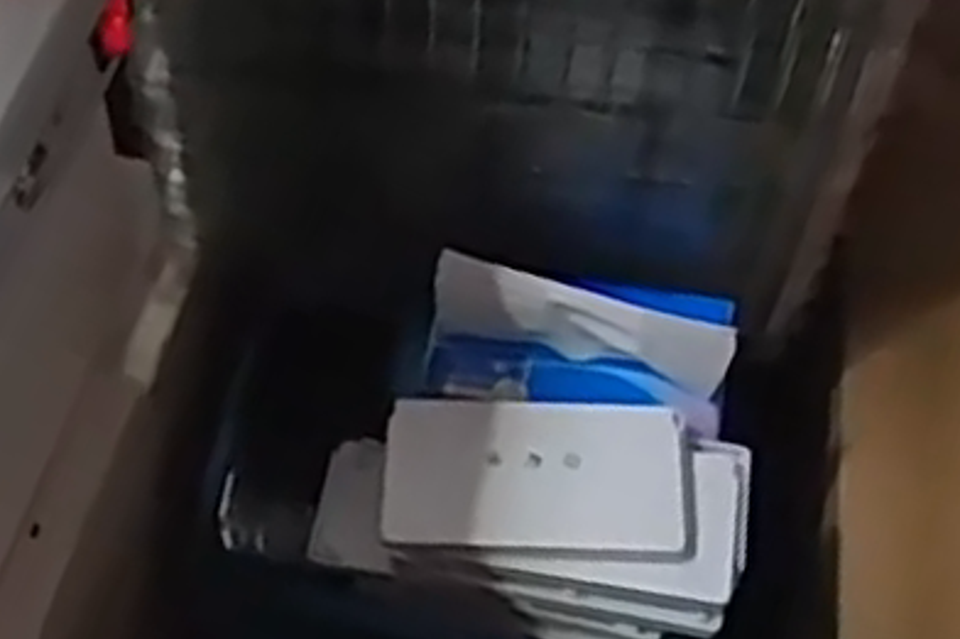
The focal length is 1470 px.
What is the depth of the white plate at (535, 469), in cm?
68.0
